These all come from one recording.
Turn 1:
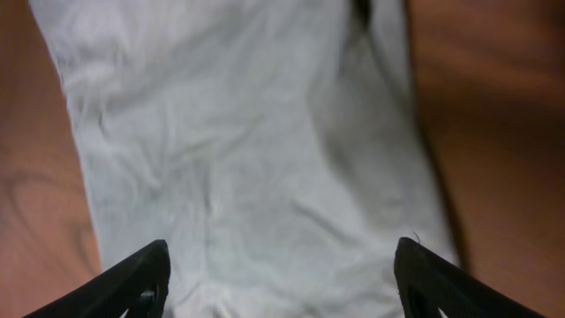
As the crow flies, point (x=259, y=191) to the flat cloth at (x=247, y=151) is 32 millimetres.
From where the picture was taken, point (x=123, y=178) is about 256 millimetres away.
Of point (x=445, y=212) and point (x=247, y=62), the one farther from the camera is point (x=247, y=62).
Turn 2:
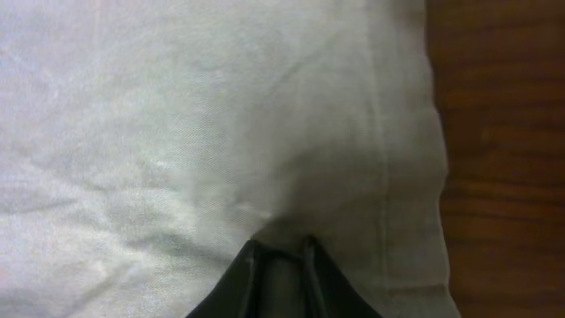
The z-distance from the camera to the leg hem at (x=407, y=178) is 98 millimetres.
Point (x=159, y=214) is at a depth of 117 millimetres.
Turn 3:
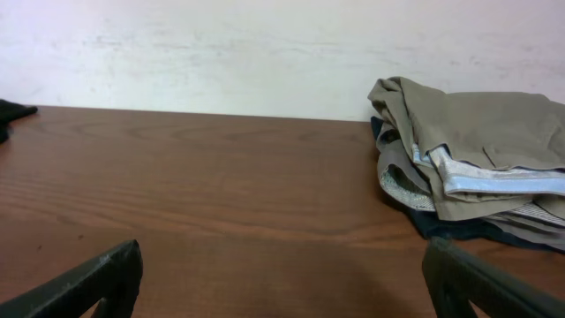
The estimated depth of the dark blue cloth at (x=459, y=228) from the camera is 327 millimetres.
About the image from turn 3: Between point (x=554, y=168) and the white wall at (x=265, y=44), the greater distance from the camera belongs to the white wall at (x=265, y=44).
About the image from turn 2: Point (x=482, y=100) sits 93 millimetres from the camera.
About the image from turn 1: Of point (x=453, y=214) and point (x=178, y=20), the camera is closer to point (x=453, y=214).
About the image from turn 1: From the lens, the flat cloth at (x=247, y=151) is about 215 millimetres away.
